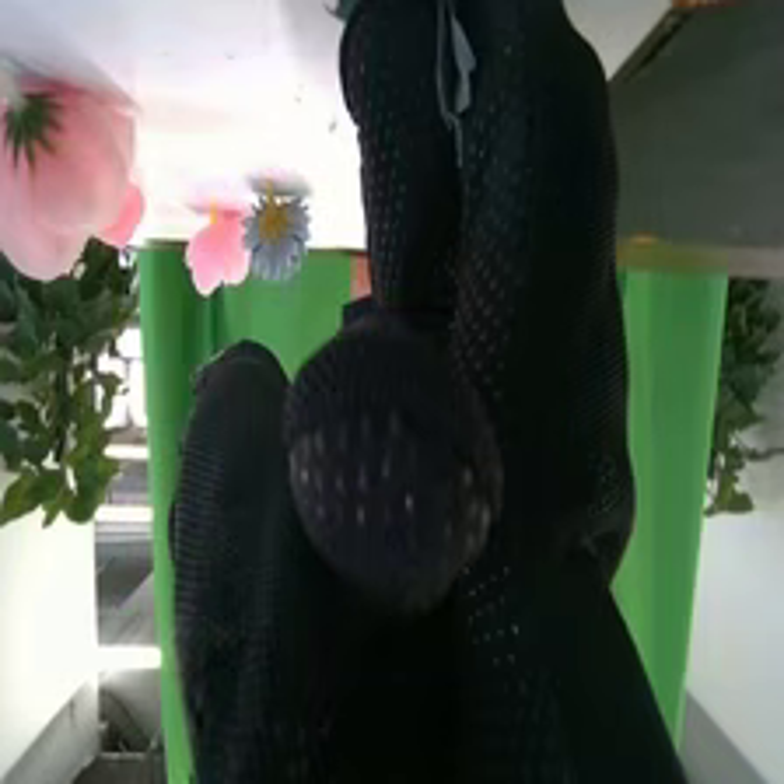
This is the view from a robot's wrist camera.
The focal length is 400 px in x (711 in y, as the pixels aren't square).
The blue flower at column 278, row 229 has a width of 0.030 m.
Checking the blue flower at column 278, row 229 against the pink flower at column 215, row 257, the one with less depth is the blue flower.
